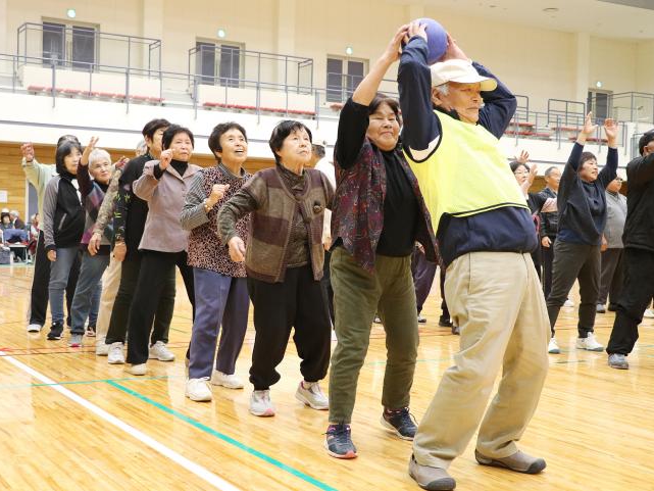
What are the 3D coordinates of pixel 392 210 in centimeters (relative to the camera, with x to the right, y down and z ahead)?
(29, -15, 348)

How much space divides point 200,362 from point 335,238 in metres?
1.45

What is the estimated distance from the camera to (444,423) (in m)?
2.85

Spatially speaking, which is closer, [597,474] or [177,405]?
[597,474]

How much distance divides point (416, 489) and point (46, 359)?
361cm

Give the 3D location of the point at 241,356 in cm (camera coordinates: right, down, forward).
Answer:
(-64, 83, 594)

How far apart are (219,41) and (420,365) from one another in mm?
19597

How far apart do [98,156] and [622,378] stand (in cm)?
448

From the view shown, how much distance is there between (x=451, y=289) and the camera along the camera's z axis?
9.71ft

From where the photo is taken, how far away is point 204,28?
2318 centimetres

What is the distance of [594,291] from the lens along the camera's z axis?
6539mm

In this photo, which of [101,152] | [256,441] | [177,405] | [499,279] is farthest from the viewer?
[101,152]

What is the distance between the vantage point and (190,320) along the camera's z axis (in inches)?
335

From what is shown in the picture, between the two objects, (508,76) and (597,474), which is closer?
(597,474)

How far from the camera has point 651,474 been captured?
10.3 ft

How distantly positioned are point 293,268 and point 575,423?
163 centimetres

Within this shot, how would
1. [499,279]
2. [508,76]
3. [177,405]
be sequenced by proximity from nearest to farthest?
[499,279] → [177,405] → [508,76]

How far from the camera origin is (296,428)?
151 inches

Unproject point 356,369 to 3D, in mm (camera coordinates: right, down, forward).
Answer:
(127, 530, 3412)

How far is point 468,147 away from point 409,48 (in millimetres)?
420

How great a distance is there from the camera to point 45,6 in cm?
2126

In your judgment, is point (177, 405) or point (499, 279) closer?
point (499, 279)

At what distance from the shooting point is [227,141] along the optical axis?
4564 mm
